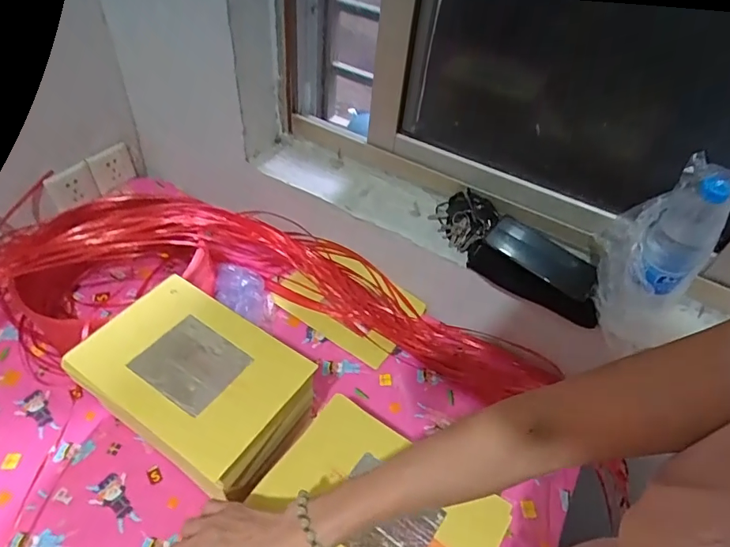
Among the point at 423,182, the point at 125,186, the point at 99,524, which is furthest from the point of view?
the point at 125,186

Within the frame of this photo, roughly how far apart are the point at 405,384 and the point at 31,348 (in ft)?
1.873

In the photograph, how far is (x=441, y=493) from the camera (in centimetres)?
38.4

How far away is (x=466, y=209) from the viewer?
2.438 feet

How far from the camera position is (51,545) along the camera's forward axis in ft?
1.805

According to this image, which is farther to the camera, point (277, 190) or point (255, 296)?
point (277, 190)

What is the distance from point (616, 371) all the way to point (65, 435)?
0.671 meters

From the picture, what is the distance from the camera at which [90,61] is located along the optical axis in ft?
2.742

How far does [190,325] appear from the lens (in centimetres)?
56.7

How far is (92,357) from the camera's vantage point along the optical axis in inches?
20.41

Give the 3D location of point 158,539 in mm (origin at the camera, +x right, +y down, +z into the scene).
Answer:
(-245, 316, 562)

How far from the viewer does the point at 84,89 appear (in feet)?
2.793

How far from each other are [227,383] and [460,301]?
1.389 ft

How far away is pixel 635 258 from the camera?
60.3 cm

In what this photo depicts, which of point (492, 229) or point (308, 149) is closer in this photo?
point (492, 229)

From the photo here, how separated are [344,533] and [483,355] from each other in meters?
0.408

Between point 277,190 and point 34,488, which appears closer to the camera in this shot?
point 34,488

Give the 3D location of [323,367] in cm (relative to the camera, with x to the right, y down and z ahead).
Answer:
(-6.5, 14.7, 73.9)

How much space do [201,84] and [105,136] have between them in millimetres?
239

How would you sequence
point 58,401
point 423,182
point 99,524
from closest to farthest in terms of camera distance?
1. point 99,524
2. point 58,401
3. point 423,182

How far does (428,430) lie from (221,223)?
45.9cm

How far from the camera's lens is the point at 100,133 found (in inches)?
36.12

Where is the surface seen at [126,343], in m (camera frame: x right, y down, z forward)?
(-0.272, 0.080, 0.540)
